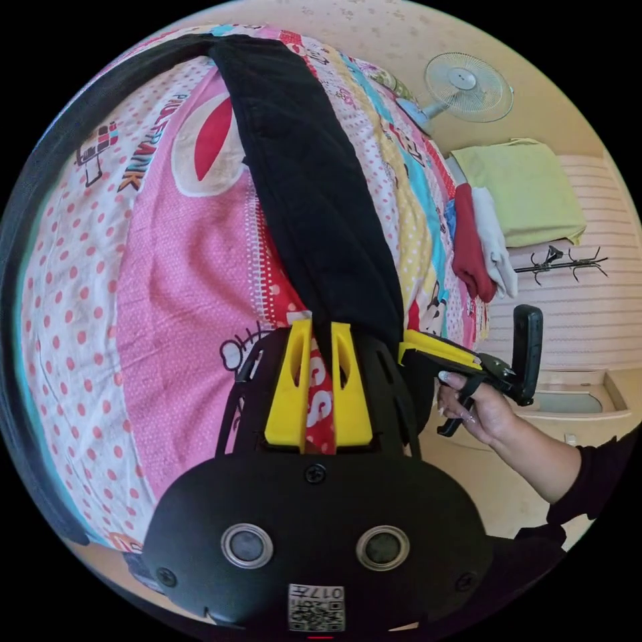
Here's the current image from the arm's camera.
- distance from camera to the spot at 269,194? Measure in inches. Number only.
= 5.6
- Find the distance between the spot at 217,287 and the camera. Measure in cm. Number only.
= 12.0
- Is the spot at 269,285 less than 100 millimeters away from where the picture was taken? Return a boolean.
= False
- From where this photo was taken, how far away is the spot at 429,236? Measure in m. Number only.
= 0.336
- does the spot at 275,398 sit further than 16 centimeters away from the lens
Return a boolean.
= False
